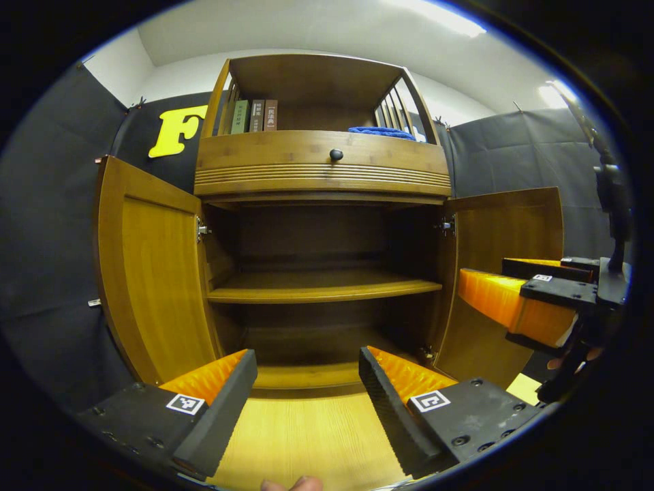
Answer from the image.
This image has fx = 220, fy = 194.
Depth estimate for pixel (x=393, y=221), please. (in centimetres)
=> 75.6 centimetres
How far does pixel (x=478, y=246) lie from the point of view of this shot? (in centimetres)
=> 35.3 centimetres
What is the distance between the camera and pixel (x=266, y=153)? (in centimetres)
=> 38.7 centimetres
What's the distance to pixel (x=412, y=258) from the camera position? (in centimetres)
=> 61.8 centimetres
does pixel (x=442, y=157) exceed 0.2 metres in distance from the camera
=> Yep
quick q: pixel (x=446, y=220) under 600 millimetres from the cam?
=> Yep
